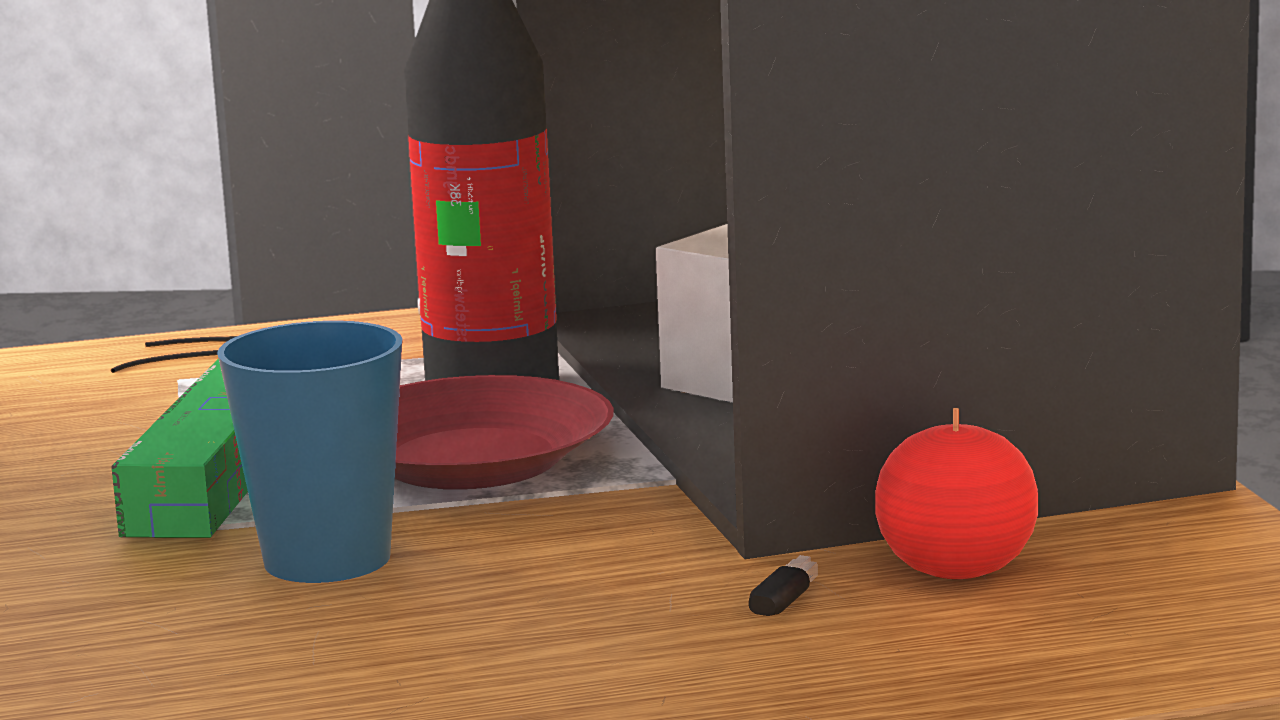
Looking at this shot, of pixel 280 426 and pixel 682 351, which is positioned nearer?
pixel 280 426

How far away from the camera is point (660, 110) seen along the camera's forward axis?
1554 millimetres

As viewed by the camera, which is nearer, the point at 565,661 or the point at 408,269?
the point at 565,661

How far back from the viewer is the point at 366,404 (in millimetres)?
1154

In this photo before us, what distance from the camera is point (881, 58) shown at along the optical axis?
1.14 metres

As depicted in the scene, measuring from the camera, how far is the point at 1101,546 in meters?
1.18

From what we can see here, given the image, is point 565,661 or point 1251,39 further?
point 1251,39

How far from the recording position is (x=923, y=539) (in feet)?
3.68

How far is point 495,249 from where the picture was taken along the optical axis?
4.543ft

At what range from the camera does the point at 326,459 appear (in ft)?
3.79

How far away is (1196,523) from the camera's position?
120.6 centimetres

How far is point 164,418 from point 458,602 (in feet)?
0.76

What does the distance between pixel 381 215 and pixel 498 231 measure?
60.56 inches

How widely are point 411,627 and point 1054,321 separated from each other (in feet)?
1.09

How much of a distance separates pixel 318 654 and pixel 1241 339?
3322 millimetres

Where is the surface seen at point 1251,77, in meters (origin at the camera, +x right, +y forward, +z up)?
(0.982, 4.091, 0.453)

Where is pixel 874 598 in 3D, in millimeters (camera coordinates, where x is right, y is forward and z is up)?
(104, 1132, -106)
